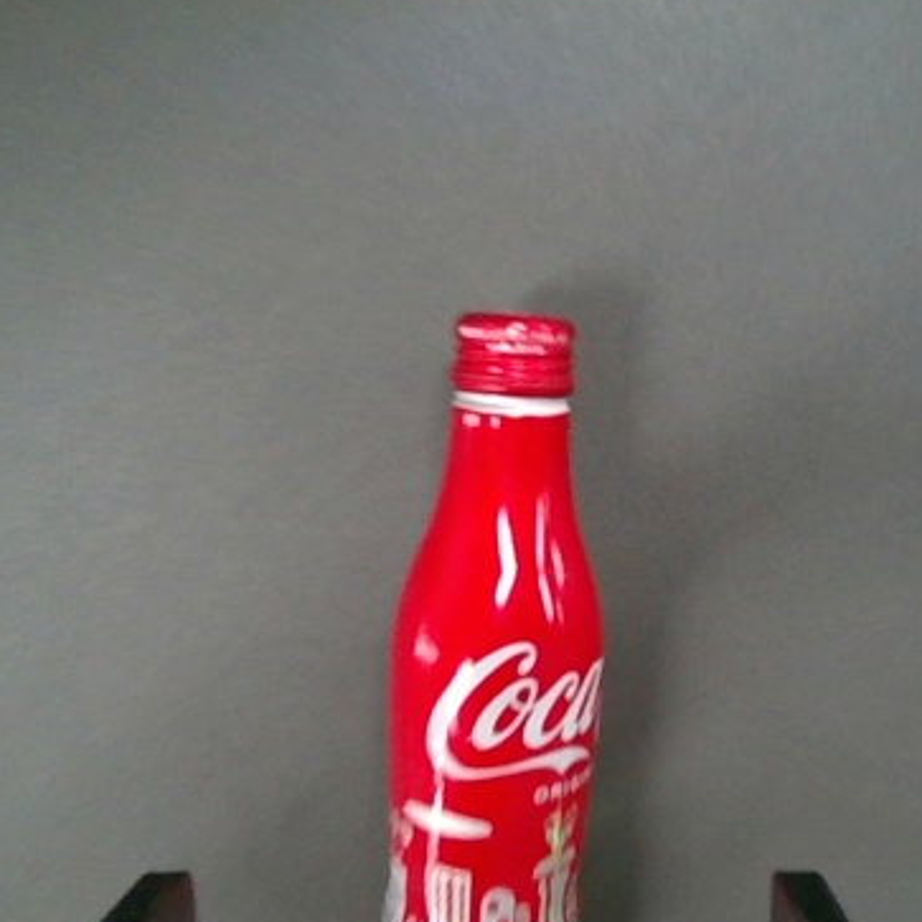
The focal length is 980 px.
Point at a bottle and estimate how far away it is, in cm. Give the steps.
Position in the image: (494, 737)
Edge pixels: (389, 692), (599, 709)
Size in pixels = sqrt((599 - 389)**2 + (709 - 692)**2) = 211 px
Real size ~ 4.5 cm
Distance = focal length * real size / size in pixels = 980 * 4.5 / 211 = 20.9 cm
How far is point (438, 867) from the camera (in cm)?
20.9
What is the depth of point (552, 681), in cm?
19.9
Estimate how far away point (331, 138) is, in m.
0.233
